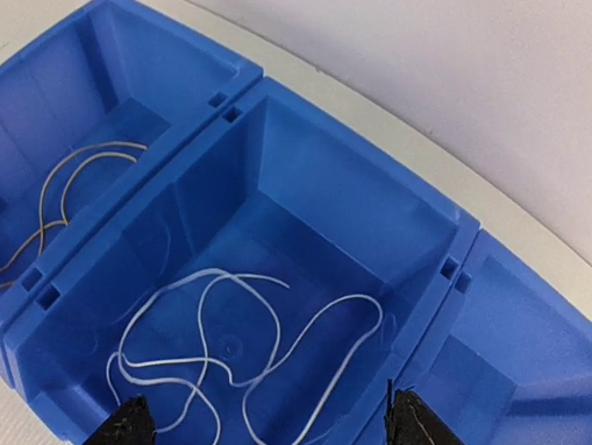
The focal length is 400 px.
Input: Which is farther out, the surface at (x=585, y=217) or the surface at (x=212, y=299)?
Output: the surface at (x=585, y=217)
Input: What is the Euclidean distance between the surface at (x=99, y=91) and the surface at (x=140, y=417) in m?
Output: roughly 0.291 metres
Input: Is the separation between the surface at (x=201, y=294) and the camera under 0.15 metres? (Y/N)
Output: N
